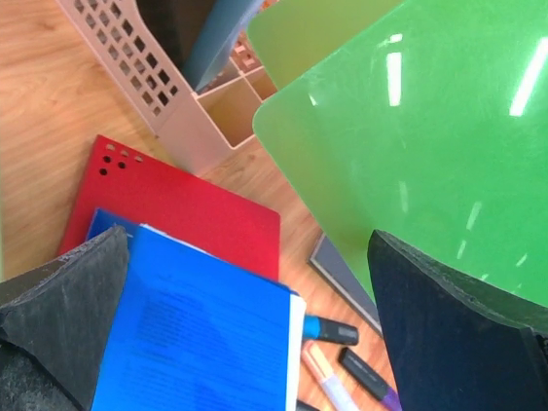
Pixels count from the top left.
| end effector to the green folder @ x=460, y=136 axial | 30 mm |
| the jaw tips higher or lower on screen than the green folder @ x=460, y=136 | lower |
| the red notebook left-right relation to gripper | left |
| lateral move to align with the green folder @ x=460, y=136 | right 77 mm |
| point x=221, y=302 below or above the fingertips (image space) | below |
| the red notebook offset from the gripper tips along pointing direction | 182 mm |
